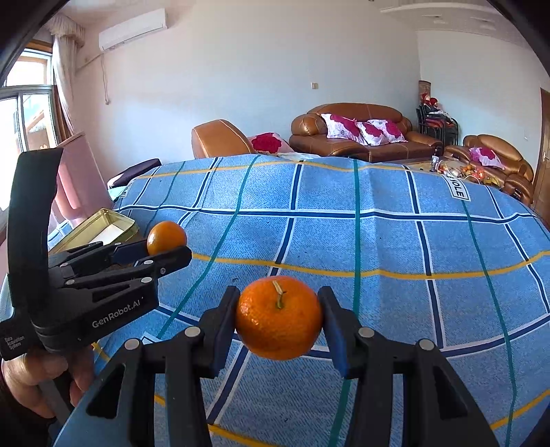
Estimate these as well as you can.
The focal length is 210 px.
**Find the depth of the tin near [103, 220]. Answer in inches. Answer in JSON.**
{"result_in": 12.4}

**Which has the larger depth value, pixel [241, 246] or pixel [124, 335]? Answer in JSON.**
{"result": "pixel [241, 246]"}

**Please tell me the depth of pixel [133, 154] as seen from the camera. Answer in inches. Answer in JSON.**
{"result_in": 74.5}

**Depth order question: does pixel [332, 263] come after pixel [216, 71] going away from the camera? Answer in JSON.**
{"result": false}

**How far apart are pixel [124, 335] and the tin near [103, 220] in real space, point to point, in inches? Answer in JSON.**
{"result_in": 11.4}

